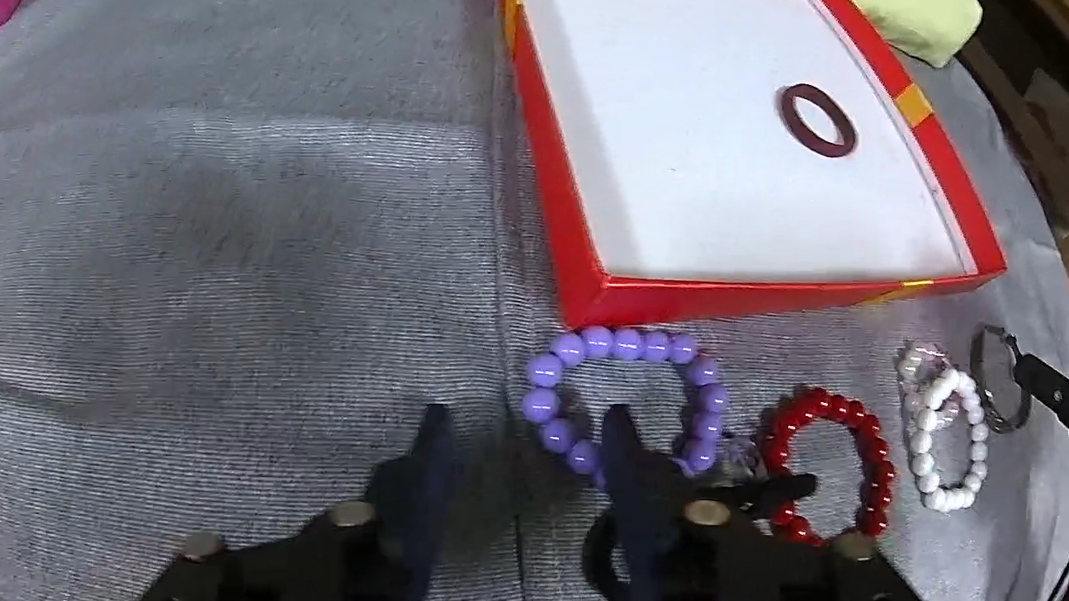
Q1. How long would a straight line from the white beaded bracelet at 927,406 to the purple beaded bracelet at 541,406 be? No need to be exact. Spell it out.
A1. one hundred sixty-two millimetres

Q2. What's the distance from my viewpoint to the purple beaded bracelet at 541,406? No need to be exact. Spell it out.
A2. one hundred twenty-six millimetres

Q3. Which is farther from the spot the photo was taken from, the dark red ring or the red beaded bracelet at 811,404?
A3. the dark red ring

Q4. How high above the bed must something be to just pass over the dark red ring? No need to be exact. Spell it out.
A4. sixteen millimetres

